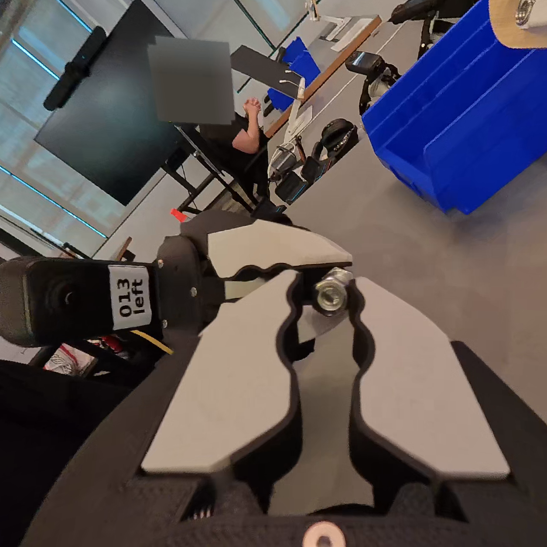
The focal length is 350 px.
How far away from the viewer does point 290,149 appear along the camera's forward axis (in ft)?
4.628

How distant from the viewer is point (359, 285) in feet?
0.380

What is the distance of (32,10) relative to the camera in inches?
173.21

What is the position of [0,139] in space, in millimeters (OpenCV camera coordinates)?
(-3277, -1596, 5074)

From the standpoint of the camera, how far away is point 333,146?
97.5 centimetres

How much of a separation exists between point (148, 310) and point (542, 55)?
14.63 inches

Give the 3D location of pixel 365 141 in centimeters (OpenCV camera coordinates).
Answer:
(19.7, -26.4, 71.8)

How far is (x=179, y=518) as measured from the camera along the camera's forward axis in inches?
2.22

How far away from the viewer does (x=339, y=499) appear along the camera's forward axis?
0.890 feet

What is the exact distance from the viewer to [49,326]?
19.2cm

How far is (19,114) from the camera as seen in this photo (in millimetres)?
4921

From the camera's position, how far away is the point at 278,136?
182.1 centimetres

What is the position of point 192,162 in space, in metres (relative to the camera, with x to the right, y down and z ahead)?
(-0.952, -1.365, 4.800)

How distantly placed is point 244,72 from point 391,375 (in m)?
1.518

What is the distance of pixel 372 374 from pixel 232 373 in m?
0.033
